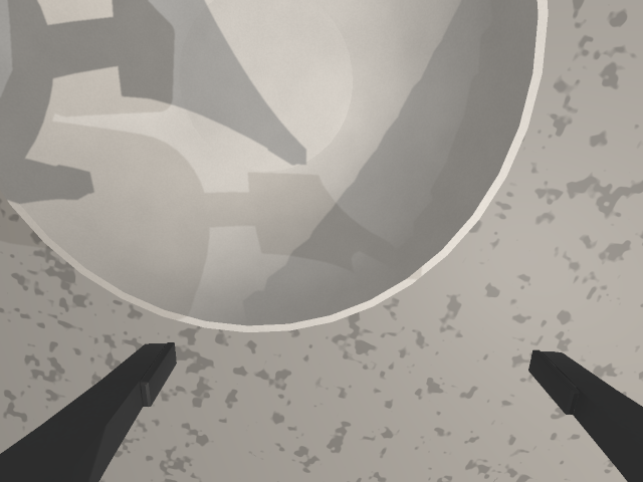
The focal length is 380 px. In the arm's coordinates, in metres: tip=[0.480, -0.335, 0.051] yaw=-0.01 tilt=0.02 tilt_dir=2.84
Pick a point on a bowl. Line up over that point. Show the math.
Bowl: pixel (261, 144)
Spot straight below the gripper: (342, 256)
Error right in the picture ≈ -0.039 m
Error up in the picture ≈ 0.046 m
Picture right, in the arm's axes = (cos(yaw), sin(yaw)) = (cos(-0.01), sin(-0.01)) = (1.000, -0.010)
Picture up, in the arm's axes = (-sin(yaw), cos(yaw)) = (0.010, 1.000)
Move = error right * picture right + error up * picture up = -0.039 * (1.000, -0.010) + 0.046 * (0.010, 1.000) = (-0.039, 0.046) m
Goal = tip + move = (0.480, -0.335) + (-0.039, 0.046) = (0.441, -0.289) m
Distance to move = sqrt((-0.039)^2 + 0.046^2) = 0.060 m
Lined up already (within 0.02 m)? 0.060 >= 0.02, so no
